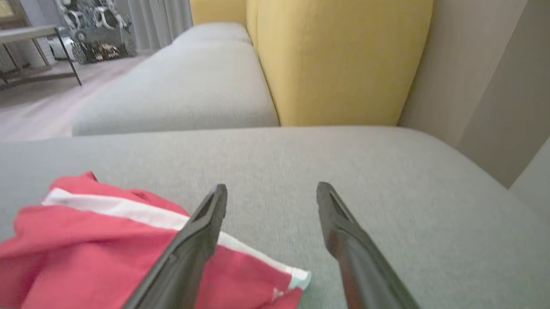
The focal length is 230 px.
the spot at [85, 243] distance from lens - 146mm.
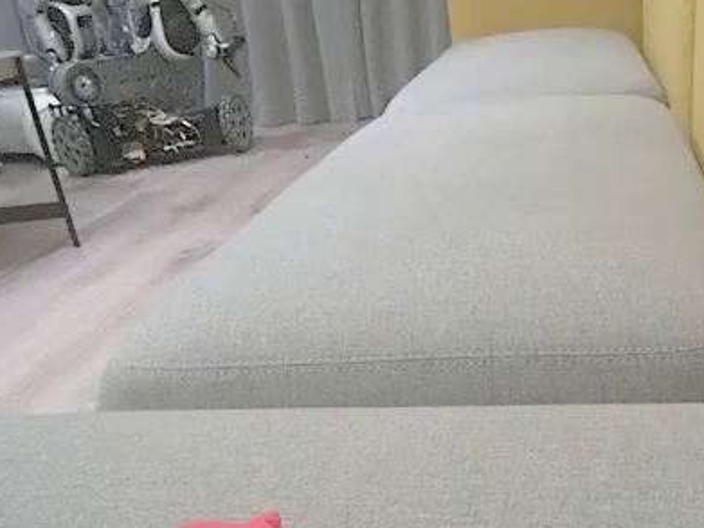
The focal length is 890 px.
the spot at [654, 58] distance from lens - 2149mm.
